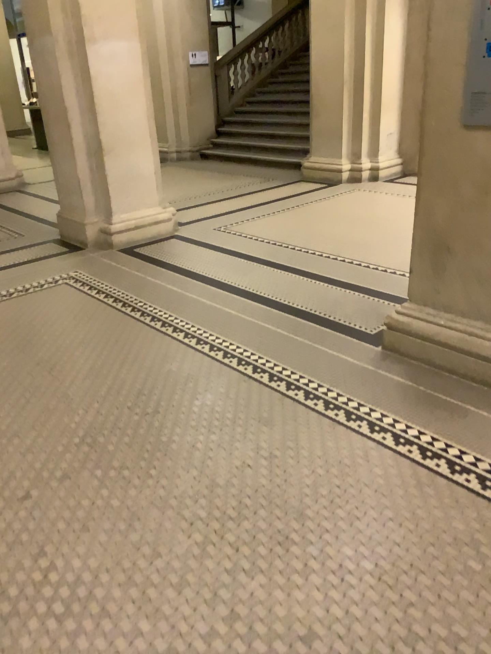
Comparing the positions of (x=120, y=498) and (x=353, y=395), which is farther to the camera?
(x=353, y=395)

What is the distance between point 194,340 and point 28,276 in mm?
2026

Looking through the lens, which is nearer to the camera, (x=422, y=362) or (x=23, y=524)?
(x=23, y=524)

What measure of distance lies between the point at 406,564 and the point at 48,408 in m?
1.79

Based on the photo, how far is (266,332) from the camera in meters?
3.31

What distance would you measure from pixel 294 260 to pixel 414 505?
282cm

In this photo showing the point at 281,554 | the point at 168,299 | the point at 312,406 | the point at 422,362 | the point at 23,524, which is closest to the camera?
the point at 281,554

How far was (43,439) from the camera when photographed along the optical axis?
2443 mm

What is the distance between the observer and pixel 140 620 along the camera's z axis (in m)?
1.59

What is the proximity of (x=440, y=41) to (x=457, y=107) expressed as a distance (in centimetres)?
29

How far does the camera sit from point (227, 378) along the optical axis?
2.84 meters

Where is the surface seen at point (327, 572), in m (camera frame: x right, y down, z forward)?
(0.26, 0.79, 1.71)

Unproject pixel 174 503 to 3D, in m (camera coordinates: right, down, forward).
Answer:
(-0.26, 0.68, 2.03)

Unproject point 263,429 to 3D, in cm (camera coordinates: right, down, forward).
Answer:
(8, 49, 243)

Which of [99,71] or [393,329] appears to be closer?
[393,329]

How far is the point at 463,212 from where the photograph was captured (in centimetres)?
251

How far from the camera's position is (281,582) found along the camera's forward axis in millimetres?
1686

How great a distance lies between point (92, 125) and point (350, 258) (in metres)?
2.55

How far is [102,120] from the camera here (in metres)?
4.91

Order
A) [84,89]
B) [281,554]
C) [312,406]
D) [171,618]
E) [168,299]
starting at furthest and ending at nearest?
[84,89]
[168,299]
[312,406]
[281,554]
[171,618]

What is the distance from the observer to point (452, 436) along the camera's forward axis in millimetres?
2295

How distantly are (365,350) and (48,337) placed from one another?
1.95 metres

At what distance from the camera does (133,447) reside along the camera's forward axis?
7.73ft
